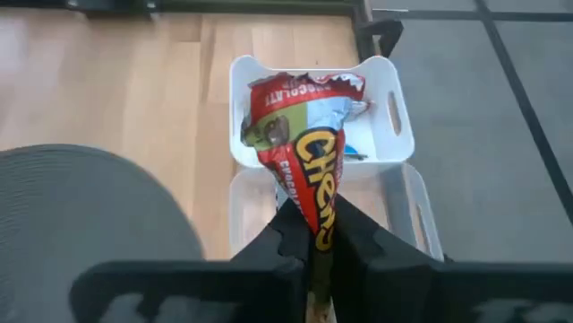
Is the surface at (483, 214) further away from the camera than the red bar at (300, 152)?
Yes.

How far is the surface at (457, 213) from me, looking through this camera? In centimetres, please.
127.6cm.

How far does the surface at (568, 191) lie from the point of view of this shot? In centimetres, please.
136.7cm.

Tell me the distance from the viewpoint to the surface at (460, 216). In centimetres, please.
127.0cm.

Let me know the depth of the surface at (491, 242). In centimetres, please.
124.3cm.

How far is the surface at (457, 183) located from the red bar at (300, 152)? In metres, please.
1.487m.

